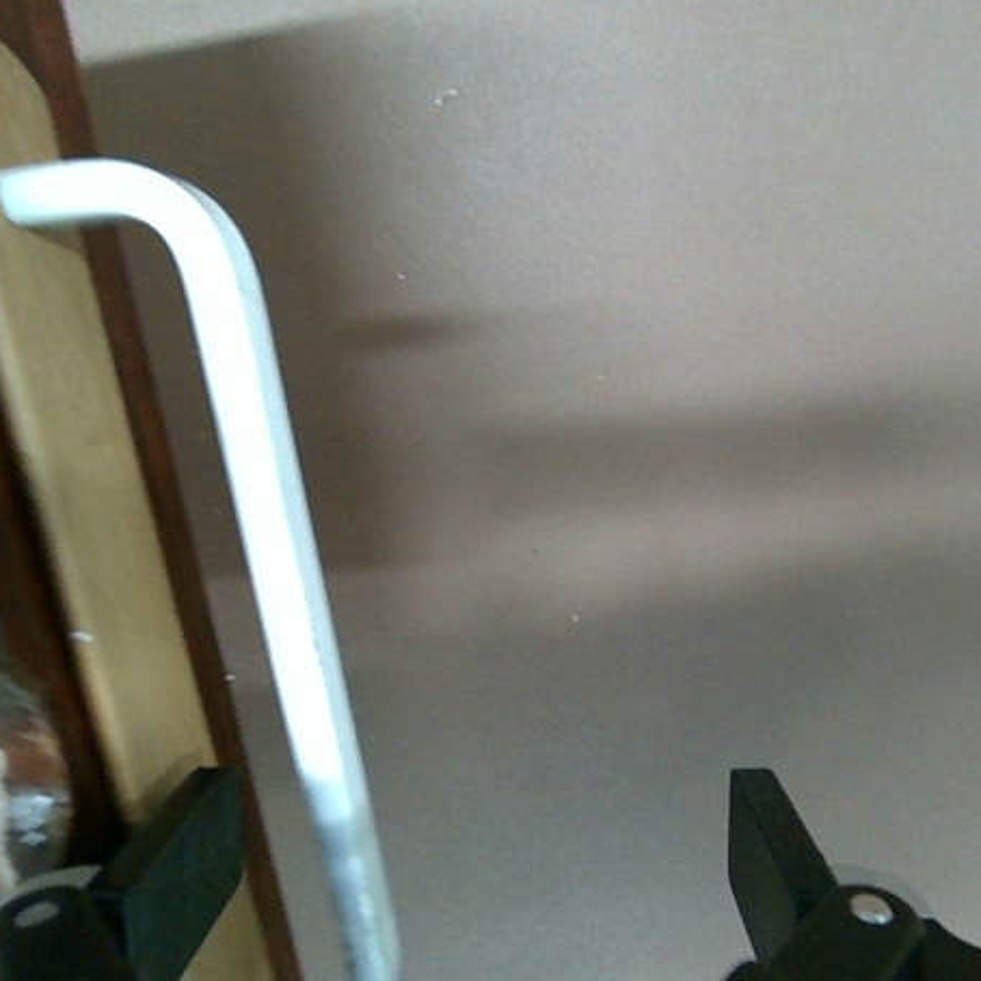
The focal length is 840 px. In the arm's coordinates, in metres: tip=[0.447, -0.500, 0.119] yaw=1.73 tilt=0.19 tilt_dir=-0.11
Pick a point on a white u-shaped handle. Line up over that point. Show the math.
White u-shaped handle: at (76, 191)
Where the gripper would land: (524, 553)
Error right in the picture ≈ -0.057 m
Error up in the picture ≈ 0.112 m
Picture right, in the arm's axes = (cos(yaw), sin(yaw)) = (cos(1.73), sin(1.73)) = (-0.159, 0.987)
Picture up, in the arm's axes = (-sin(yaw), cos(yaw)) = (-0.987, -0.159)
Move = error right · picture right + error up · picture up = -0.057 · (-0.159, 0.987) + 0.112 · (-0.987, -0.159) = (-0.101, -0.074) m
Target = tip + move = (0.447, -0.500) + (-0.101, -0.074) = (0.346, -0.574) m
Distance to move = √((-0.101)² + (-0.074)²) = 0.125 m
Lined up before moving (within 0.02 m)? 0.125 ≥ 0.02, so no
